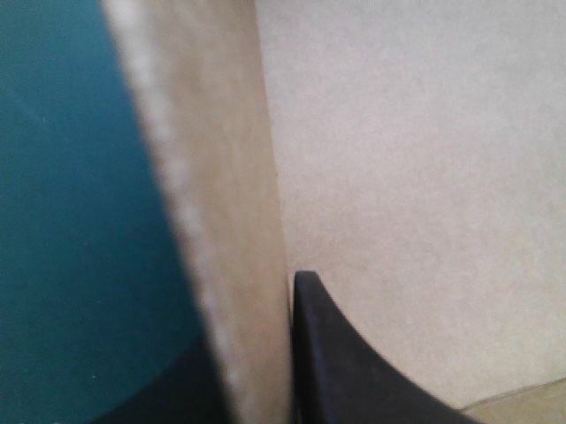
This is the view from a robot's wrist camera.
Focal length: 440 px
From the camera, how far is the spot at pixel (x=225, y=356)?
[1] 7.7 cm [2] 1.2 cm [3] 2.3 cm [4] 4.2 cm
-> [1]
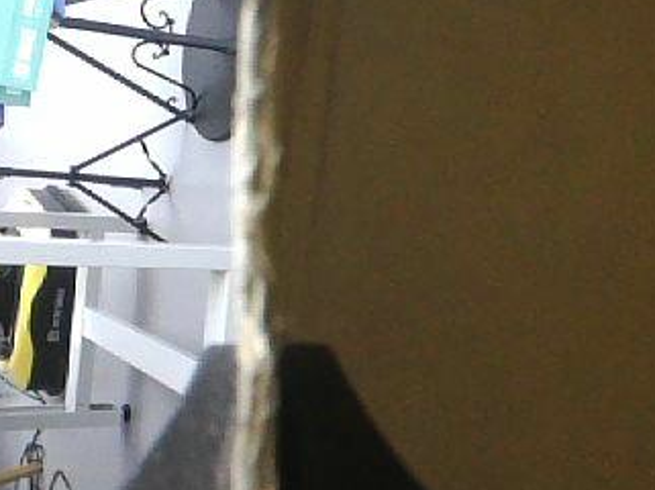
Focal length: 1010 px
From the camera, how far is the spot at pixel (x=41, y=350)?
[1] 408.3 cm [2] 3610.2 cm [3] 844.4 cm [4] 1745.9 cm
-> [1]
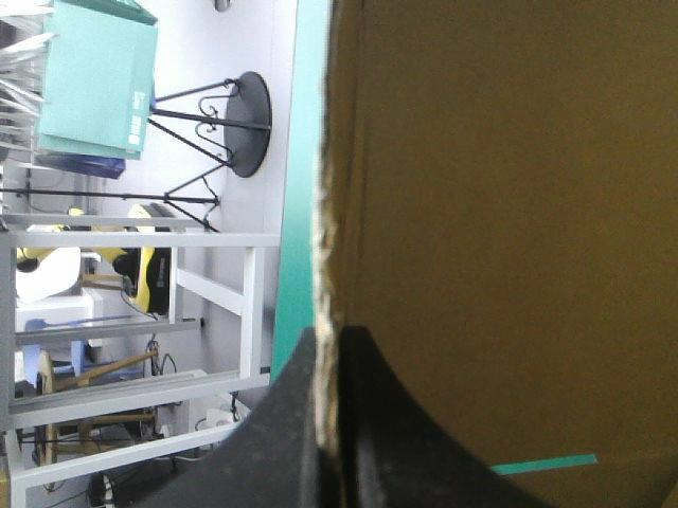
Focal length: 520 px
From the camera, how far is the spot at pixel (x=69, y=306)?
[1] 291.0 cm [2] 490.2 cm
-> [2]
